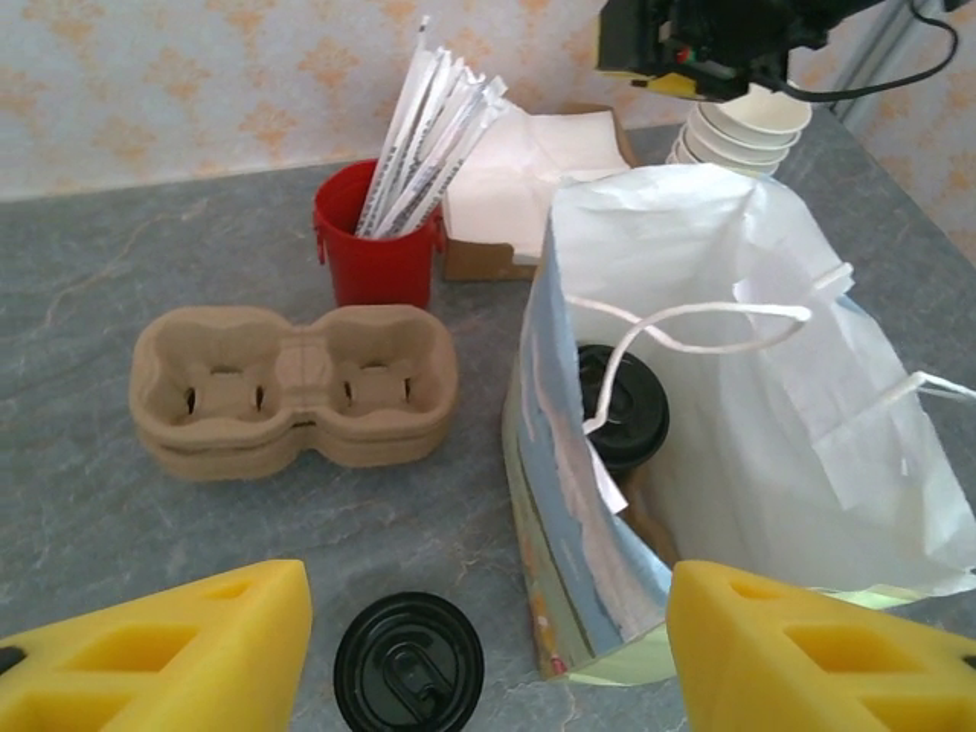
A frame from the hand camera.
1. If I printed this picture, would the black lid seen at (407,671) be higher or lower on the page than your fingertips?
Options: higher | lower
lower
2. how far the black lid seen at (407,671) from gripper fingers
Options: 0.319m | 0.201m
0.319m
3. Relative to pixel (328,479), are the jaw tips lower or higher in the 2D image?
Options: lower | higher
lower
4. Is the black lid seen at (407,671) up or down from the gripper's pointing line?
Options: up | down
down
